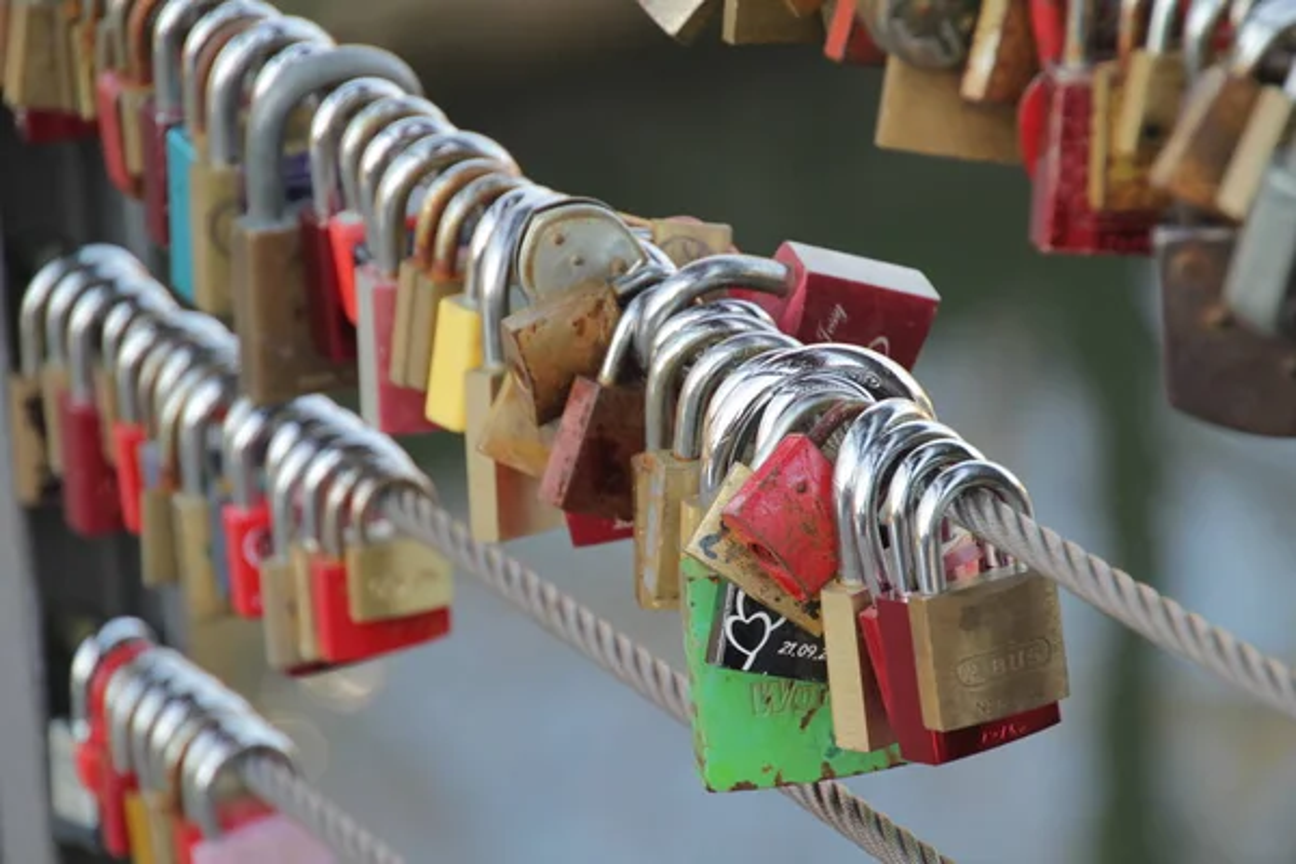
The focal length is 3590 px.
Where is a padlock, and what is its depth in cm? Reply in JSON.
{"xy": [279, 232], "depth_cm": 108.0}
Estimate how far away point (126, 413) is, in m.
1.292
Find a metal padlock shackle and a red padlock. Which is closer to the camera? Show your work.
Metal padlock shackle: pixel (849, 480), depth ≈ 80.9 cm
Red padlock: pixel (331, 206), depth ≈ 106.5 cm
Compare the depths: 80.9 < 106.5
Closer: metal padlock shackle
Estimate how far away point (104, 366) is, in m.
1.300
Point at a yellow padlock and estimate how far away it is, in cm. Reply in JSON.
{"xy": [463, 327], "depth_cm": 97.9}
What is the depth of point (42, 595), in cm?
133.0
